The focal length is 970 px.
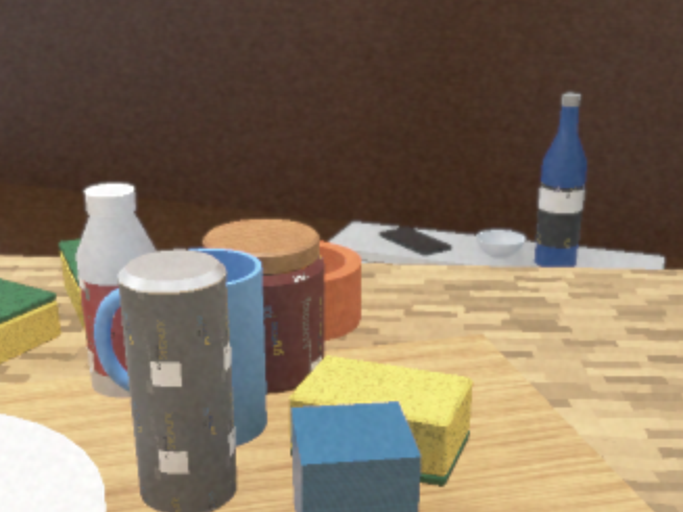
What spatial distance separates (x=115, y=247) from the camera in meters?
0.601

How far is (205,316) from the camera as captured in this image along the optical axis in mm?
465

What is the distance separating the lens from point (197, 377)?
1.547 ft

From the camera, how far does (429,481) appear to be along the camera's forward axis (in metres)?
0.530

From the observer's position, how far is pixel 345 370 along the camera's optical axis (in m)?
0.576

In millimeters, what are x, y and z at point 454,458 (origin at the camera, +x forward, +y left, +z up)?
(543, -64, -115)

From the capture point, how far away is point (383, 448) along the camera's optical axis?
0.459 metres

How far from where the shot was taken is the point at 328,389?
552 millimetres

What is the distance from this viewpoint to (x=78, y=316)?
2.474 feet

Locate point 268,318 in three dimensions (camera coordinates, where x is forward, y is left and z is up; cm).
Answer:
(61.1, 4.6, -4.0)

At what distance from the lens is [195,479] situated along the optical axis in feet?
1.604
